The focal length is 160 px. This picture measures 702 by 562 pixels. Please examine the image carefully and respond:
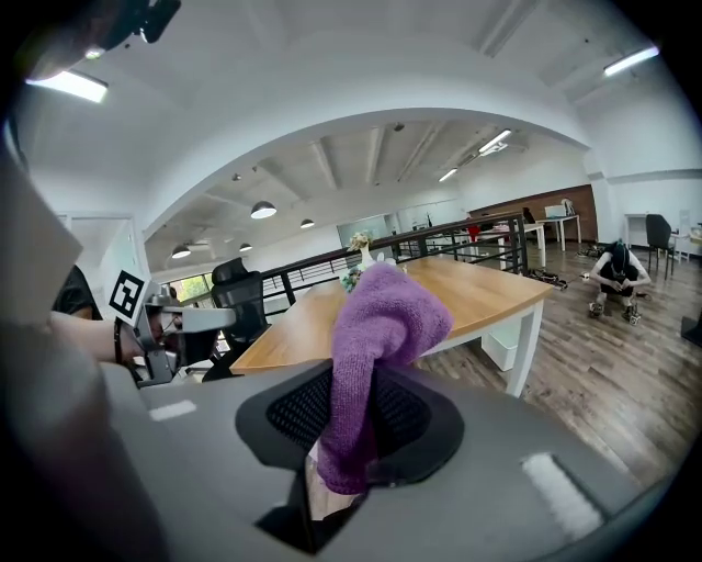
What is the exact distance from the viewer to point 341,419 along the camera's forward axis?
0.276 ft

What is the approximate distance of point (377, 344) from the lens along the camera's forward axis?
93 millimetres

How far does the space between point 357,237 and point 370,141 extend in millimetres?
4258

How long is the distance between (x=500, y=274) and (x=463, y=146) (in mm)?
5849

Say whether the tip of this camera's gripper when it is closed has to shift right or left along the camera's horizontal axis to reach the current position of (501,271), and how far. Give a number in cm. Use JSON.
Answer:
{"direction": "right", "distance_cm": 61.5}

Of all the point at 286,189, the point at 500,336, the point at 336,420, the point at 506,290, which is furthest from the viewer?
the point at 286,189

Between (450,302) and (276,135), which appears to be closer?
(450,302)

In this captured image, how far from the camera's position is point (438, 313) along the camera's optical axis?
10.5cm

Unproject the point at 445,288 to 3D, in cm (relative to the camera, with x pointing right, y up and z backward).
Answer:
(35.0, -4.2, -57.9)

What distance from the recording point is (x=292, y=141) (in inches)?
49.76

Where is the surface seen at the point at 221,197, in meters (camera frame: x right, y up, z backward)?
(-3.681, 2.223, -3.591)

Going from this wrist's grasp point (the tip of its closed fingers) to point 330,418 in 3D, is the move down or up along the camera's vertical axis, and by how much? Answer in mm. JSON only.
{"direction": "down", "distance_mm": 38}

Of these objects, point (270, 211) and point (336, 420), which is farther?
point (270, 211)

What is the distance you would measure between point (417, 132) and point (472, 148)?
196.7 centimetres

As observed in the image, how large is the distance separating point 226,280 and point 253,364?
1102mm

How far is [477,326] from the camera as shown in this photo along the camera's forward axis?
34.3cm

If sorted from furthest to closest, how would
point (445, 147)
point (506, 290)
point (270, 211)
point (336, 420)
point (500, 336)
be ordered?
point (445, 147) > point (270, 211) > point (500, 336) > point (506, 290) > point (336, 420)

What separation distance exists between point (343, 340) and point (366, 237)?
0.994 metres

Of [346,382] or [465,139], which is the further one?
[465,139]

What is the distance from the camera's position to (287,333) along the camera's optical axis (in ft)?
1.793

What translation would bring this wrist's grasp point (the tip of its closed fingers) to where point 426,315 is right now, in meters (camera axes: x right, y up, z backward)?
(0.054, 0.028, 0.006)

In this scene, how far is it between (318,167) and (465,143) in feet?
14.907

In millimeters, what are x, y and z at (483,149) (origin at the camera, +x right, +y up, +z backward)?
(3379, 3323, -2990)

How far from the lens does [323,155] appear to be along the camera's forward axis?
12.420 ft

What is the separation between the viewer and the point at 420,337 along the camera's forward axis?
0.326 feet

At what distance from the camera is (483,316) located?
0.345m

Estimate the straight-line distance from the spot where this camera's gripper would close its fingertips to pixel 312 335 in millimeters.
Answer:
424
